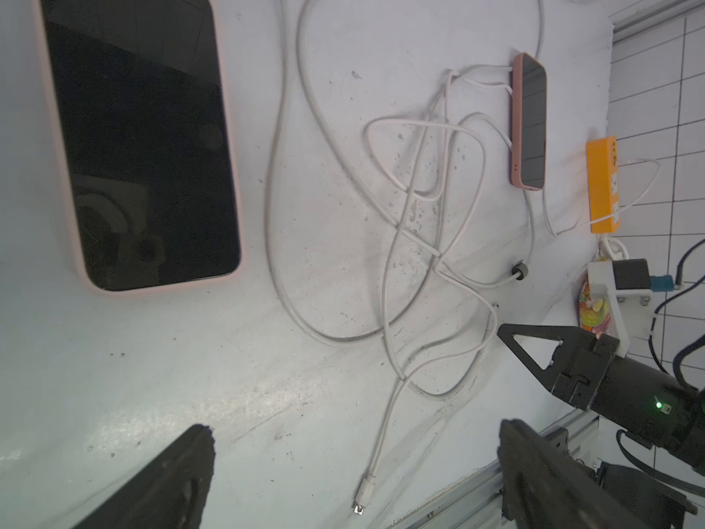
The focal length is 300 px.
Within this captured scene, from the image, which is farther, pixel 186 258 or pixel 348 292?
pixel 348 292

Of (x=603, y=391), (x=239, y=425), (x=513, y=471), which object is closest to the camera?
(x=513, y=471)

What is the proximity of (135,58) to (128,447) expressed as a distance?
18.3 cm

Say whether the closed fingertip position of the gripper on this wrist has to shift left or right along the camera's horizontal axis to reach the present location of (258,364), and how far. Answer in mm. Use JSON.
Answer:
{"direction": "left", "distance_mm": 59}

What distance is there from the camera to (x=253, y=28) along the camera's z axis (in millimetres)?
180

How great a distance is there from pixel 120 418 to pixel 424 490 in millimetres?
290

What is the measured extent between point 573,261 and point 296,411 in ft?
1.759

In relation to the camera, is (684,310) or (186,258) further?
(684,310)

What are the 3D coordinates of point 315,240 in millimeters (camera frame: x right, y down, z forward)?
(-26, -16, 214)

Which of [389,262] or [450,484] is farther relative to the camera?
[450,484]

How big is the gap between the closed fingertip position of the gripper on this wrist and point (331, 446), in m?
0.162

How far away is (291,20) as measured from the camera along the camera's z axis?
0.194m

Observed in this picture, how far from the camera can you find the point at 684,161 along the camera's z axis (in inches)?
22.15

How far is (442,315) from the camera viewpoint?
309mm

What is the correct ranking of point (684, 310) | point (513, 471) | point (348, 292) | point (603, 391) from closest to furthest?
point (513, 471) → point (348, 292) → point (603, 391) → point (684, 310)

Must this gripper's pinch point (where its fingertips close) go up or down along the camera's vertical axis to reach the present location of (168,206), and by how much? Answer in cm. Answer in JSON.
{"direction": "up", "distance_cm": 7.9}

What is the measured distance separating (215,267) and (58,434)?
9.8 centimetres

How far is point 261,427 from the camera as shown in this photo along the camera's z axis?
19.6 cm

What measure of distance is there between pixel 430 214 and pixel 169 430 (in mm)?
254

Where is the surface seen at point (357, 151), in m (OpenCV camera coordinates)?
(0.004, -0.082, 0.232)

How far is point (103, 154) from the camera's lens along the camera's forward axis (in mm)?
136

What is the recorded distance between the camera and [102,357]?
14.2cm

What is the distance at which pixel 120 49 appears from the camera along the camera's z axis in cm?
14.0

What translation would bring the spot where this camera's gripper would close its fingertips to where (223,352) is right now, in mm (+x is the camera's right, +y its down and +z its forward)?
(-76, -1, 83)

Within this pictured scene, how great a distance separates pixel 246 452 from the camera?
7.52 inches

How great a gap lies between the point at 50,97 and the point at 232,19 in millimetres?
102

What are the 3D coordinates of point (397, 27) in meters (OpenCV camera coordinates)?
(0.038, -0.186, 0.251)
